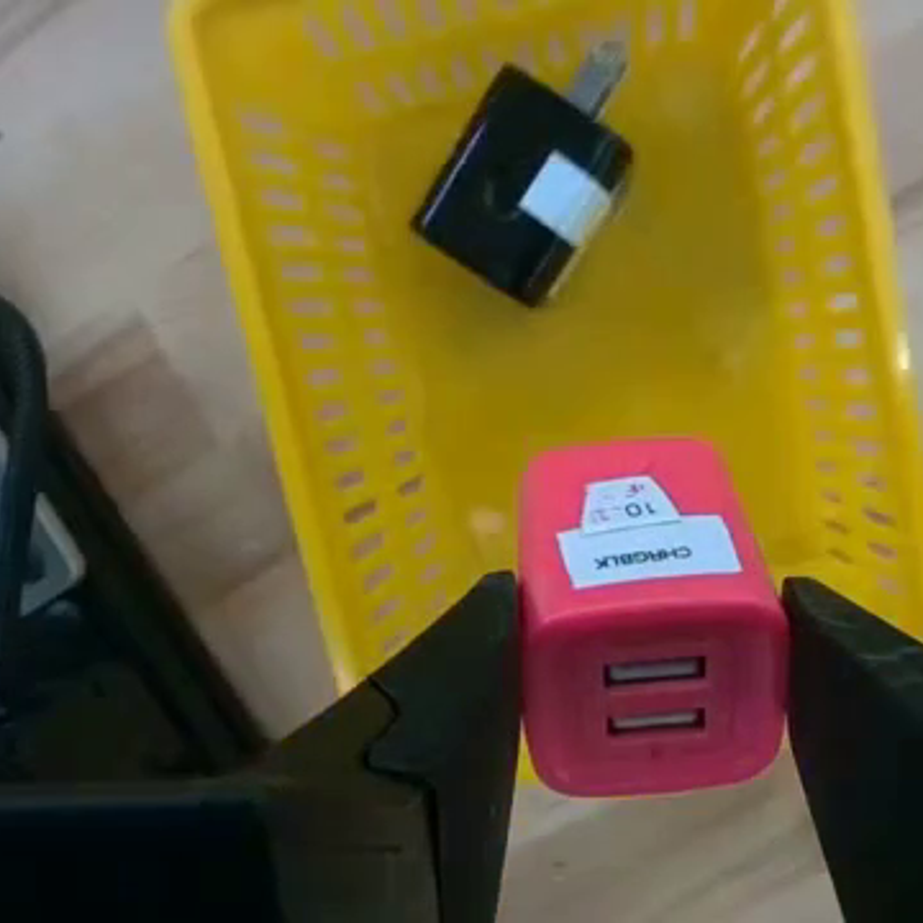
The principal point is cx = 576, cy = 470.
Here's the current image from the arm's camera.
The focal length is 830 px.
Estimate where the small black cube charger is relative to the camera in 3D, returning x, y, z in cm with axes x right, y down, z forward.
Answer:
(-1.4, -7.2, 21.1)
